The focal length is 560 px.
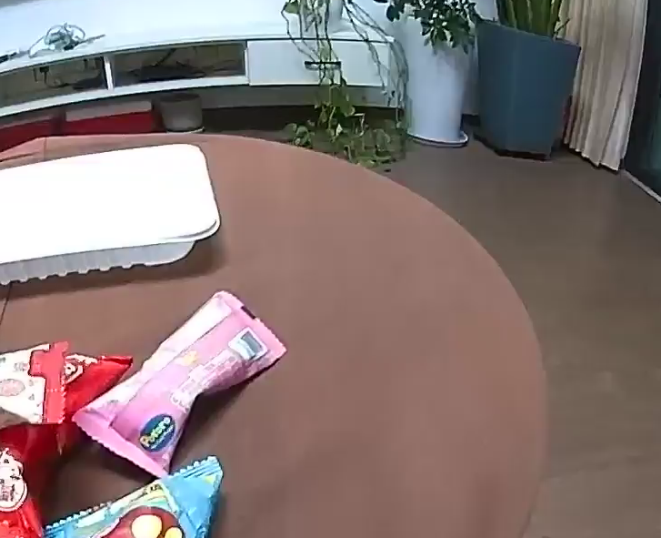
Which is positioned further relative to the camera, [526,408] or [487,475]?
[526,408]

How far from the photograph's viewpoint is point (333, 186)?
531mm

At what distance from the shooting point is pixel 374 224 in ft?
1.52

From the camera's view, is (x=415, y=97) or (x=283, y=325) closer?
(x=283, y=325)

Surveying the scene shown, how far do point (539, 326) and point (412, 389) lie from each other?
3.732 feet

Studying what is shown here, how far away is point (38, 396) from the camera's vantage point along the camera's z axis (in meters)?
0.18

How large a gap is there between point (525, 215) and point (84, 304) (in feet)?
5.81

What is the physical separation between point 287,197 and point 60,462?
0.33 meters

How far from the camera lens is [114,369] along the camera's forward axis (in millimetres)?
252

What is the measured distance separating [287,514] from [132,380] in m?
0.10

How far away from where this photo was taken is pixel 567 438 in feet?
3.32

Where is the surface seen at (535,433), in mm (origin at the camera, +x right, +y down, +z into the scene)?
(112, 78, 274)

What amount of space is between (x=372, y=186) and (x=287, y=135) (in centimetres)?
172.7

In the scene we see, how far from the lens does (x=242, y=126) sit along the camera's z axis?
2.30 m

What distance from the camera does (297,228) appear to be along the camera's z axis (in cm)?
44.6

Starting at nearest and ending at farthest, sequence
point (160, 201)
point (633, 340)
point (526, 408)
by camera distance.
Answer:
point (526, 408) < point (160, 201) < point (633, 340)

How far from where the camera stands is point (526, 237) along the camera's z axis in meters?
1.74

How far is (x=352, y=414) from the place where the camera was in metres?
0.27

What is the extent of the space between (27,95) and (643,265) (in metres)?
2.38

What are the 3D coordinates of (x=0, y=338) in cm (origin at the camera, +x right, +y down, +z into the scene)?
(-20.5, 3.5, 30.4)

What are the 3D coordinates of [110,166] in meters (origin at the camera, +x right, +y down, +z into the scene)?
(-0.203, -0.108, 0.506)

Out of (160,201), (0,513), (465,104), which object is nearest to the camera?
(0,513)

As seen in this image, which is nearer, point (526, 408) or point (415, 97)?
point (526, 408)
